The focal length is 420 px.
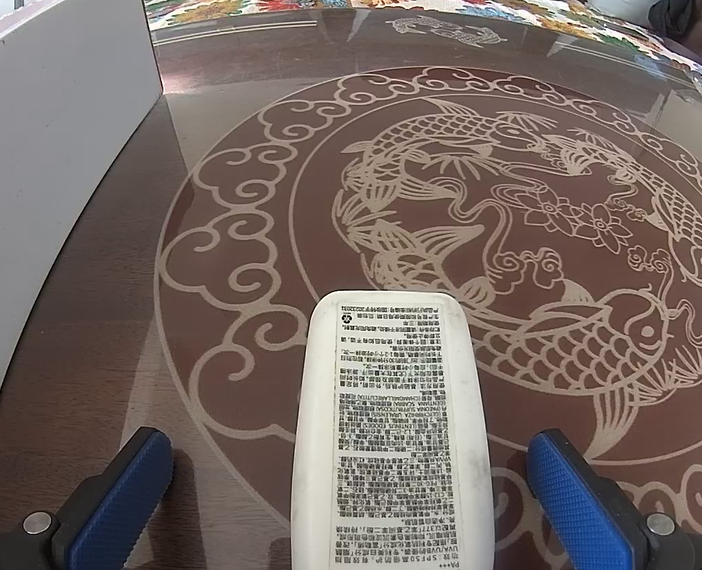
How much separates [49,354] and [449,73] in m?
0.297

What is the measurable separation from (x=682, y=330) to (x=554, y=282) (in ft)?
0.212

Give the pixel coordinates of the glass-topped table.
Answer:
(495, 62)

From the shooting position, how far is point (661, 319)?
140 millimetres

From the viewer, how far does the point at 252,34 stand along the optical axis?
1.109ft

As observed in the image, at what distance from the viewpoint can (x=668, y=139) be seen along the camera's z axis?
244 millimetres

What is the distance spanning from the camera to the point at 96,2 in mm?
155

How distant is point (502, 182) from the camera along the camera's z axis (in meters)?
0.189

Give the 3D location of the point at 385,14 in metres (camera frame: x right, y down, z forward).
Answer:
(0.037, -0.287, 0.381)

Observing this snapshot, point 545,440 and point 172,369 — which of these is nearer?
point 545,440

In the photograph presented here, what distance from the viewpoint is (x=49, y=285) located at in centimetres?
14.9

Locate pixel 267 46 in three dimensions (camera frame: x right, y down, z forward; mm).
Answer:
(-69, -204, 313)

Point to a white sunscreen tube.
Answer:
(393, 453)

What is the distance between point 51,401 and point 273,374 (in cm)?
8.3

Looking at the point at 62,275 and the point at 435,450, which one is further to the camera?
the point at 62,275

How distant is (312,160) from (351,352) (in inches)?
4.65

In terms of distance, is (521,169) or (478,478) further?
(521,169)

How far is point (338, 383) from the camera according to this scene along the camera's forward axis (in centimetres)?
10.6

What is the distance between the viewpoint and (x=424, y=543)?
0.080m
